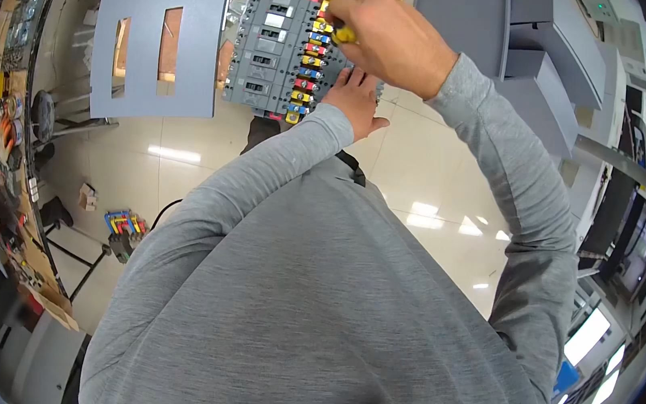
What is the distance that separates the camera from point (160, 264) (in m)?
0.18

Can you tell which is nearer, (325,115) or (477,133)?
(477,133)

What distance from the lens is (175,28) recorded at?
38.7cm

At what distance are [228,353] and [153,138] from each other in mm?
1354

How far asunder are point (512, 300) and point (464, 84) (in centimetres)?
20.1

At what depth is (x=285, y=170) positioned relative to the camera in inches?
12.64

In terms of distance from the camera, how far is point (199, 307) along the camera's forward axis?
0.500 feet

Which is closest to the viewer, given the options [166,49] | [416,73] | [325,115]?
[416,73]

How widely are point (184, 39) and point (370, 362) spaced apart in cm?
62.8

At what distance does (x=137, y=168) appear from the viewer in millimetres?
1145

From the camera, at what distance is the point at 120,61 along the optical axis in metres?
0.39

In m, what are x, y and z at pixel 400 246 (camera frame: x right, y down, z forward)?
(0.079, 0.046, 0.243)

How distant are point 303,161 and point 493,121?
0.790ft

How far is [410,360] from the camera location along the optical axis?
0.488ft

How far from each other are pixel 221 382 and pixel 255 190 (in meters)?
0.22

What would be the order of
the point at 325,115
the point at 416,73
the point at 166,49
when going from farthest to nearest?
the point at 166,49 → the point at 325,115 → the point at 416,73

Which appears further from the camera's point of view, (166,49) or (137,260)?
(166,49)

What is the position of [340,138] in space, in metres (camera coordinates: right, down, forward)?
(0.025, -0.092, 0.354)

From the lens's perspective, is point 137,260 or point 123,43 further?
point 123,43

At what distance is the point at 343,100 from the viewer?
35.6cm

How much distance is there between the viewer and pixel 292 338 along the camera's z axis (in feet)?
0.47

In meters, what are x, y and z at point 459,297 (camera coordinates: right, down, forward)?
(0.137, 0.097, 0.208)

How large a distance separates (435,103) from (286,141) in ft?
0.67
